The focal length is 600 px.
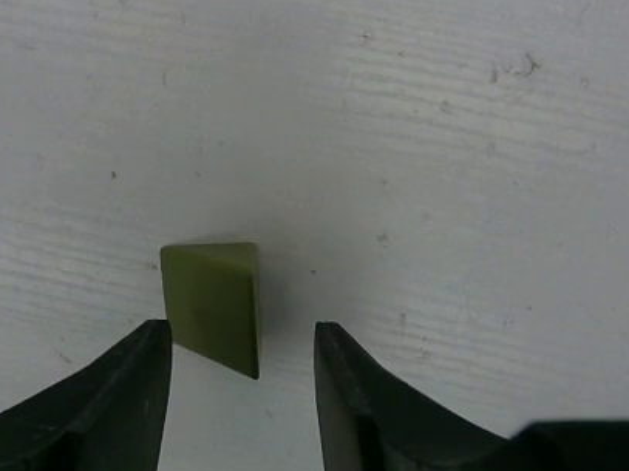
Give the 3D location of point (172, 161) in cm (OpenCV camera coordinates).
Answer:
(-3.9, -2.0, 16.2)

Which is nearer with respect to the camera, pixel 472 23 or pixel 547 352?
pixel 472 23

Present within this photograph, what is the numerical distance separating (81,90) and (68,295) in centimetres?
5.8

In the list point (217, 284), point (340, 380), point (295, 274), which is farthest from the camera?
point (295, 274)

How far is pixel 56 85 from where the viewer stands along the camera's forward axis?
0.157m

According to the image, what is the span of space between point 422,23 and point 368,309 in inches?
3.05

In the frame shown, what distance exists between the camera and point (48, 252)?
0.166 m

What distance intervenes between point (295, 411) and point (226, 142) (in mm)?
82

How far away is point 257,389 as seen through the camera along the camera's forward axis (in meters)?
0.178

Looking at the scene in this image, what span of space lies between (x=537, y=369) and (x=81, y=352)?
0.135 meters

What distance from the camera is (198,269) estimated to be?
0.154 meters

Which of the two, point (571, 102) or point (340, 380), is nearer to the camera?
point (340, 380)

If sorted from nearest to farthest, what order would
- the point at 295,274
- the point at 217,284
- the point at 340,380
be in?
1. the point at 340,380
2. the point at 217,284
3. the point at 295,274

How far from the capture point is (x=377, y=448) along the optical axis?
0.232 ft

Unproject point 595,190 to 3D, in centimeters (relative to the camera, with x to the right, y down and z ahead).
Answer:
(7.5, -1.2, 16.8)

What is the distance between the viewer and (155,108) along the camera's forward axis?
0.159 metres

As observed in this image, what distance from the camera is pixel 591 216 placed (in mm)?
169

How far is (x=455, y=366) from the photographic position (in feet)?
0.585

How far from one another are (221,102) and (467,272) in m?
0.082

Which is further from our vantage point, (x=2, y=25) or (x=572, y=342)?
(x=572, y=342)

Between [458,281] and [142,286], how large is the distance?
9.0cm

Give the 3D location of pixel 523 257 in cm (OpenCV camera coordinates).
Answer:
(5.8, 0.6, 17.1)

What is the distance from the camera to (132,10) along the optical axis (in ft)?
0.503
